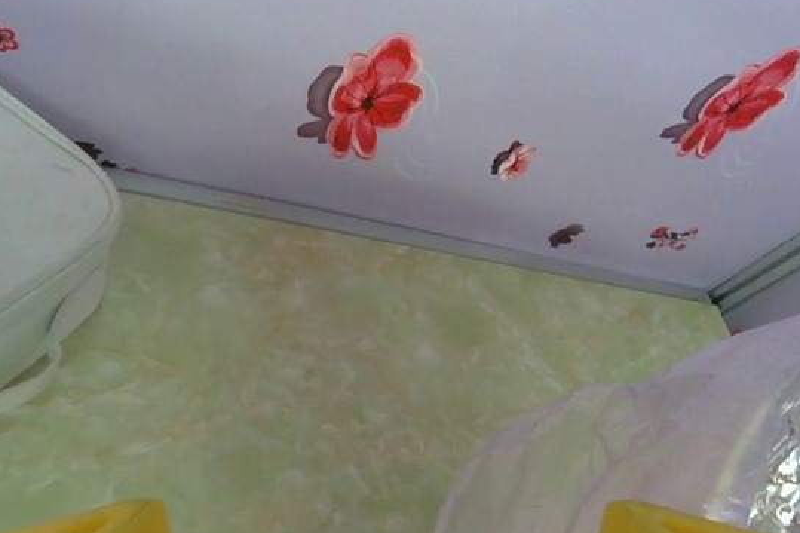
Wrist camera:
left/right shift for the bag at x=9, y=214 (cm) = 20 left
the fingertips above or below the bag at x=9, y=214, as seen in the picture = below
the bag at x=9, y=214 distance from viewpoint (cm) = 31
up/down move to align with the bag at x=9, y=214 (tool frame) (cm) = 3 down
